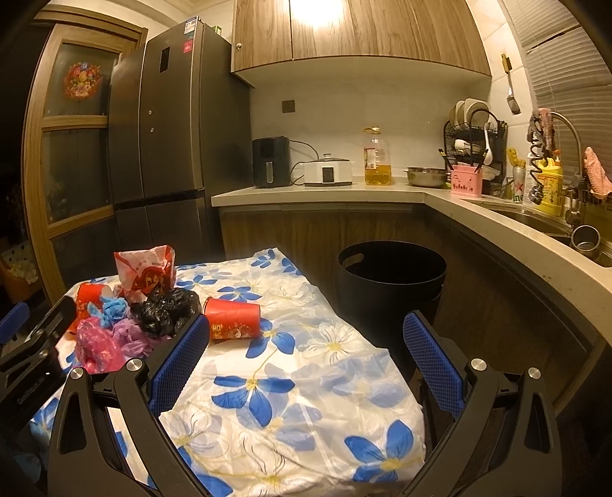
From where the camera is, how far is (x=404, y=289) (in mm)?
342

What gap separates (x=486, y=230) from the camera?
0.406m

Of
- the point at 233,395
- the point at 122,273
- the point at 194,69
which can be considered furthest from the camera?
the point at 194,69

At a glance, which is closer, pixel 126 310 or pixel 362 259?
pixel 126 310

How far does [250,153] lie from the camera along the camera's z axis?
58.10 inches

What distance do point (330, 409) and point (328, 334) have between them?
141 mm

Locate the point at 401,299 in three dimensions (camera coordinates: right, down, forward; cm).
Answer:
(15.4, 7.9, 34.9)

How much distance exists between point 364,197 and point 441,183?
1.949ft

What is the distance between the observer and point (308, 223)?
41.10 inches

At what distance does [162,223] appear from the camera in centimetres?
103.3

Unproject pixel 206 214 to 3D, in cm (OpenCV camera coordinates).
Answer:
(-46.4, -16.7, 104.3)

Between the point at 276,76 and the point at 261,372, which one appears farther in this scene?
the point at 276,76

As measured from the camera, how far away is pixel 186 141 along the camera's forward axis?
875 millimetres

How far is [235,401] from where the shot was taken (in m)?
0.240

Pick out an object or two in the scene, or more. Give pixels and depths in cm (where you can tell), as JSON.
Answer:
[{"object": "black bin", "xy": [390, 283]}, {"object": "red paper cup", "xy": [231, 319], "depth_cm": 31.8}, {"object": "kitchen counter", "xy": [497, 226], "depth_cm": 35.7}]

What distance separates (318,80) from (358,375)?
1.639m

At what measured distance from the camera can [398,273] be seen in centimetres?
54.5

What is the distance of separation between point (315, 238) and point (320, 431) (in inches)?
35.23
